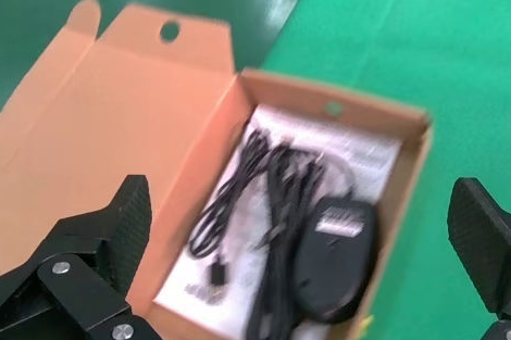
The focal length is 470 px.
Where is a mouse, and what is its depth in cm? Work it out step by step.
Pixel: (336, 253)
Edges: (314, 320), (355, 198)
Span in the image = sqrt((355 - 314)^2 + (320 - 198)^2) = 129 px
Physical span: about 10.0 cm
Distance from the camera = focal length * physical span / span in the image = 470 * 10.0 / 129 = 36.4 cm
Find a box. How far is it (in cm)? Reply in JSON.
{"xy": [408, 130], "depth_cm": 40.2}
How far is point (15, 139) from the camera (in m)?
0.514
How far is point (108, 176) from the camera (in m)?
0.463
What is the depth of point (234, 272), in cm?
40.0
